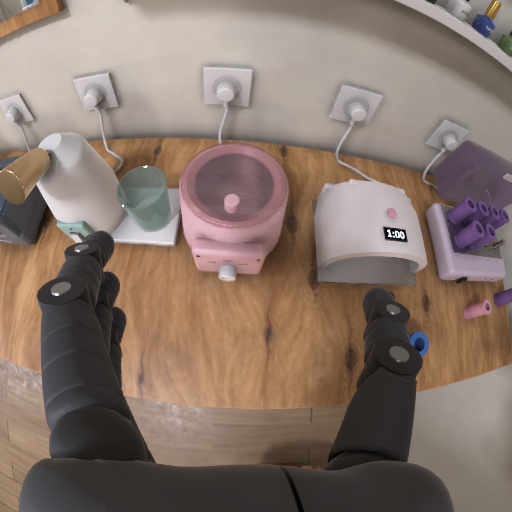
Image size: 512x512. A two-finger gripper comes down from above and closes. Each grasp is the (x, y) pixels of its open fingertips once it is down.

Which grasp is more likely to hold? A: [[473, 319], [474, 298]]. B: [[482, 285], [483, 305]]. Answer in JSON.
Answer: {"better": "A", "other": "finger_hits_object"}

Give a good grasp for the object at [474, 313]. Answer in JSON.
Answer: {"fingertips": [[474, 299], [478, 322]]}

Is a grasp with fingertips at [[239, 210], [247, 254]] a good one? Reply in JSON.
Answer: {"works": false, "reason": "blocked"}

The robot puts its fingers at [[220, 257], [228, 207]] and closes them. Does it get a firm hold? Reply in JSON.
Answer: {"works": false, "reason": "blocked"}

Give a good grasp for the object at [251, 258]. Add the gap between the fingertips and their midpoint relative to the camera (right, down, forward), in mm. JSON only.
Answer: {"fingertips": [[256, 206], [293, 209]], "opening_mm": 52, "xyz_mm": [26, -67, 364]}

